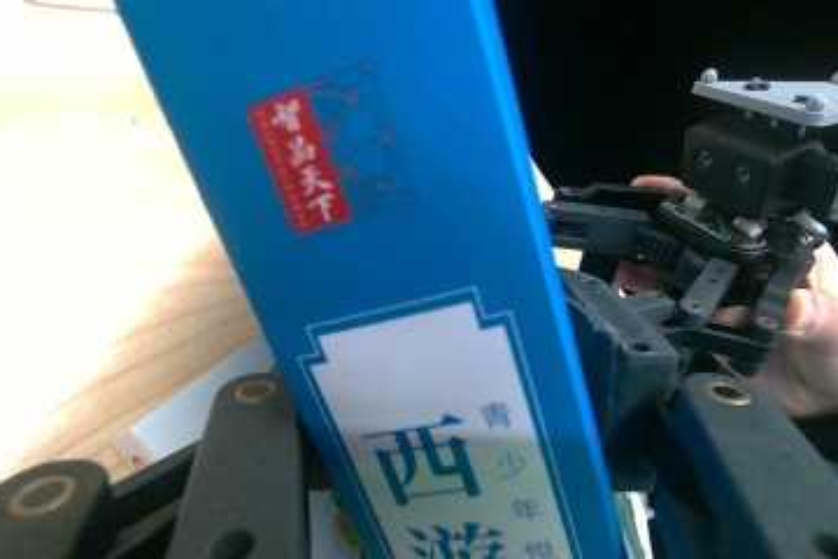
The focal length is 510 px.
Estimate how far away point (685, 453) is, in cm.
6.8
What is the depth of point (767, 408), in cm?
6.7
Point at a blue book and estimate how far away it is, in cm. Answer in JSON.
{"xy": [338, 101], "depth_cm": 5.3}
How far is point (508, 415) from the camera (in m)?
0.065
